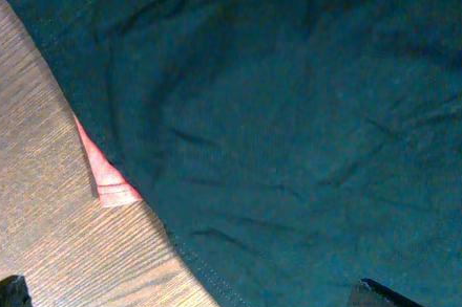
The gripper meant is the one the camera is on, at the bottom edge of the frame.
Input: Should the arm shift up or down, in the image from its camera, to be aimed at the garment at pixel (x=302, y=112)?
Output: Up.
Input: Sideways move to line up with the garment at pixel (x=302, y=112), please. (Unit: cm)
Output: Right 7.7 centimetres.
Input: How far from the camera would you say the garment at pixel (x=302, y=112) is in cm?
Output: Roughly 23.3 centimetres.
